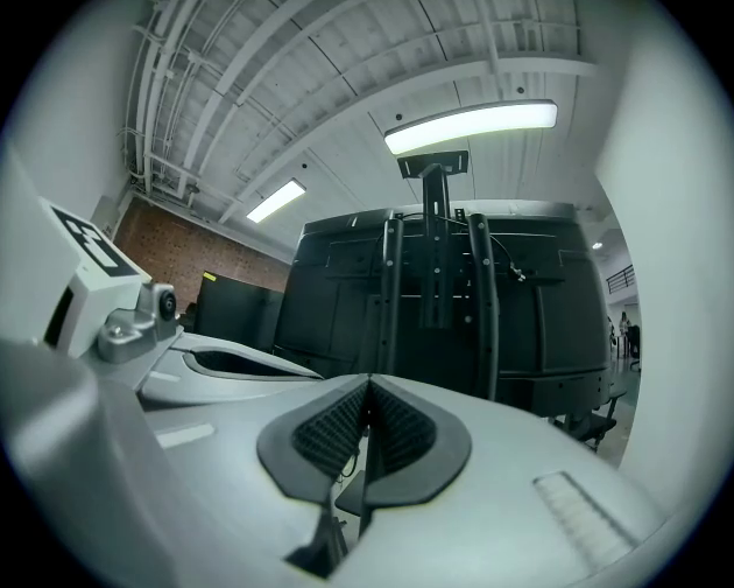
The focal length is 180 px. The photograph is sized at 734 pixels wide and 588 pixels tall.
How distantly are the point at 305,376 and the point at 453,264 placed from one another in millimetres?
397

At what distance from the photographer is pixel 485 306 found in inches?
12.02

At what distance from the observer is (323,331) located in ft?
1.852

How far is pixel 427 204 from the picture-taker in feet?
1.484

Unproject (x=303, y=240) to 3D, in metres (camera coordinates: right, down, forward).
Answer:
(-0.288, -0.240, 0.752)

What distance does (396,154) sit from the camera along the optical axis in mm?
1076

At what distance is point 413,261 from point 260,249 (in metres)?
3.811

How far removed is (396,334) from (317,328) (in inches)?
12.34

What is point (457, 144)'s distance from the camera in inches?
46.39

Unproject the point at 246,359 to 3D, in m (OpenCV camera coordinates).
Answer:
(-0.081, 0.044, 0.101)

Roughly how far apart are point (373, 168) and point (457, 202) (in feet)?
5.005

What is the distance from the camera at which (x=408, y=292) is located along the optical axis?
1.489 ft

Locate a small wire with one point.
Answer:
(515, 273)

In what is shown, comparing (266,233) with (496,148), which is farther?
(266,233)

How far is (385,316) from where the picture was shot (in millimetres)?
380

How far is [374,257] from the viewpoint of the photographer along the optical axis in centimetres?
47.8

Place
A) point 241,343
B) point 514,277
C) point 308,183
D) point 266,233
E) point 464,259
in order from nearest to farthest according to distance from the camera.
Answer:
point 514,277, point 464,259, point 241,343, point 308,183, point 266,233

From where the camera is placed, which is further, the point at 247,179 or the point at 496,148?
the point at 247,179
